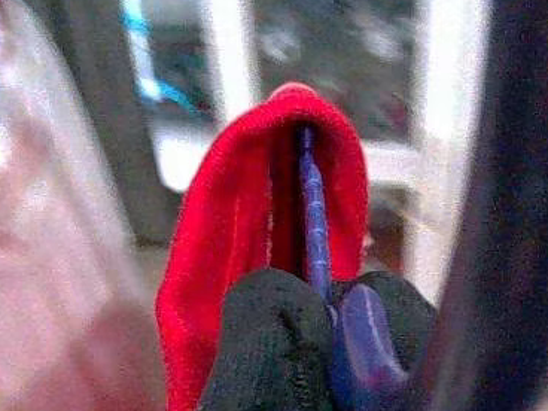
<question>Could you estimate how far point 273,225 is from the camera? I need it in m.</question>
<answer>0.143 m</answer>
<question>Determine whether point 231,373 is positioned farther from the camera than point 317,283. (Y/N)</question>
<answer>N</answer>
<question>With point 203,167 as zero, what's the depth of point 441,128? I need it in m.</question>
<answer>0.661 m</answer>
<question>Which has the larger distance to the camera, point 405,198 or point 341,338?</question>
<answer>point 405,198</answer>
